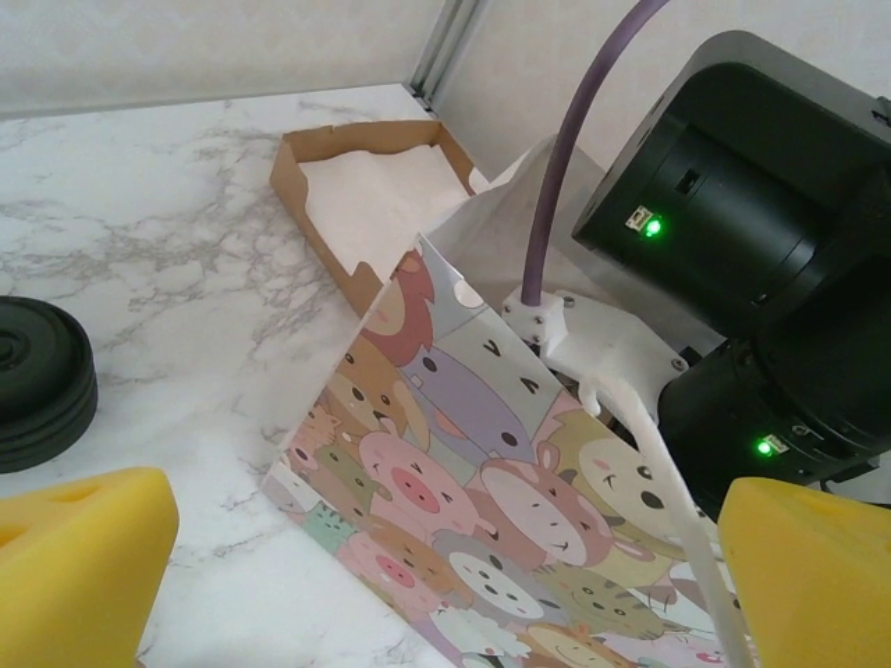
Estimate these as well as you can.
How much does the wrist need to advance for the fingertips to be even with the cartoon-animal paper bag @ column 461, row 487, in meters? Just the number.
0.096
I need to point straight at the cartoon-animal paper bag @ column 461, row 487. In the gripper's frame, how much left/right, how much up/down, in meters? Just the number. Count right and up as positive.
0.005, -0.094
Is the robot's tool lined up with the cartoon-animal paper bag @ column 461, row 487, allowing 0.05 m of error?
No.
